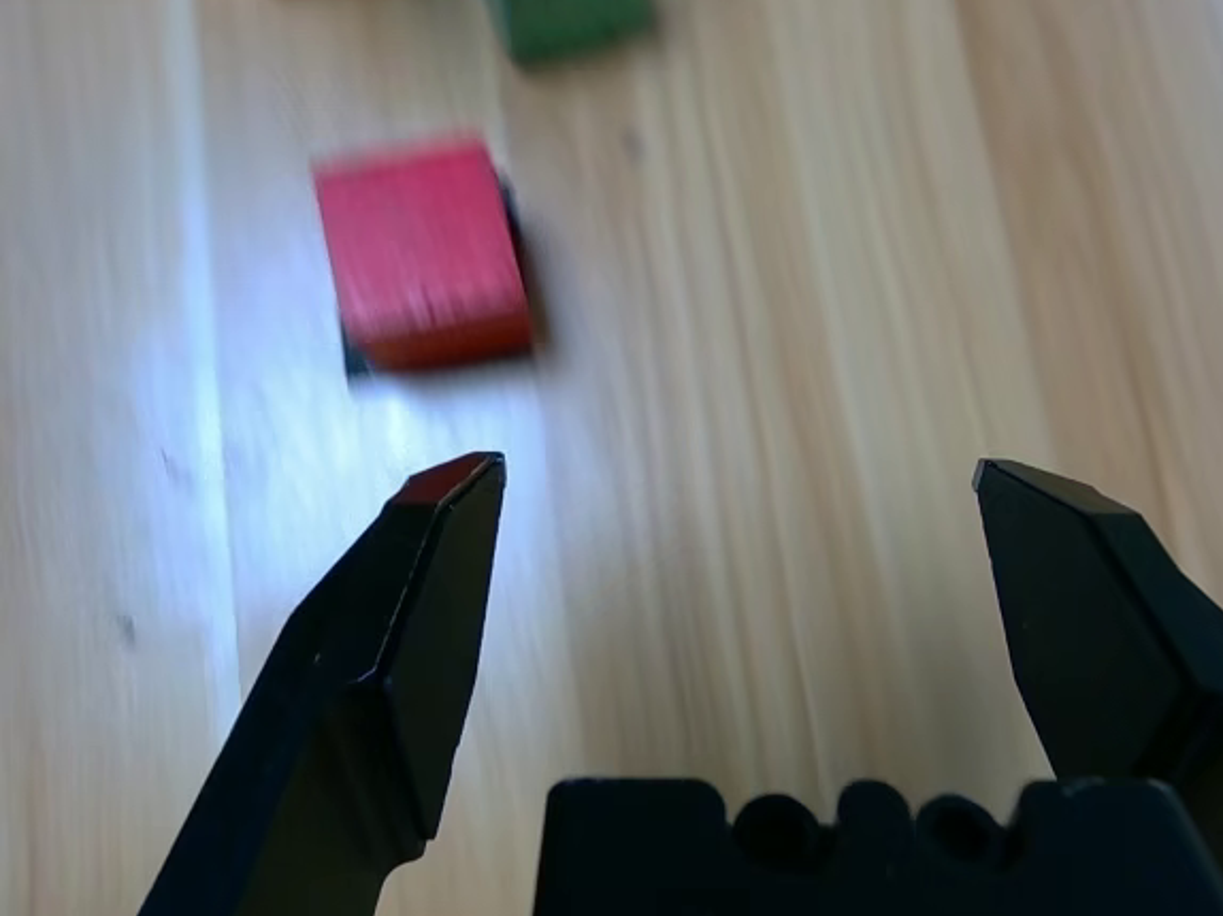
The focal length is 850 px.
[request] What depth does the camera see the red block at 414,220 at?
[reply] Close to 186 millimeters.
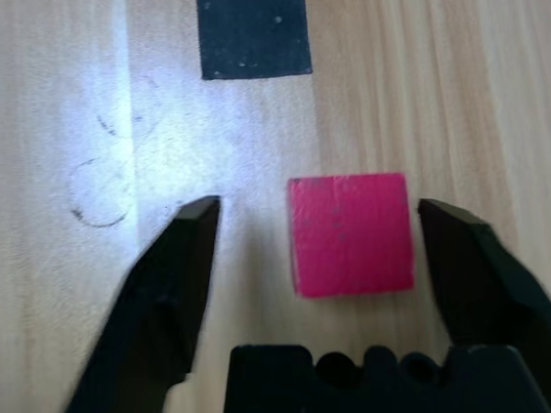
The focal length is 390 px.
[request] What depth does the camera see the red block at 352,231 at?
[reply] Close to 123 millimeters.
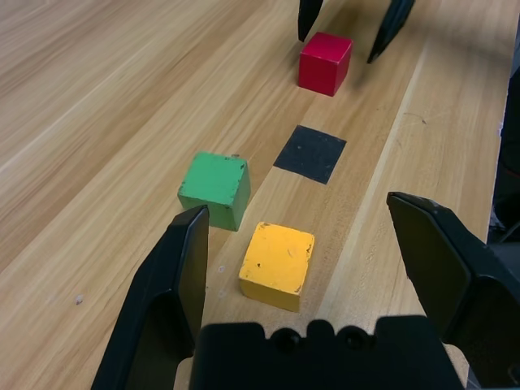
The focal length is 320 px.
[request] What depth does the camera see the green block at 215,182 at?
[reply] Close to 228 millimeters.
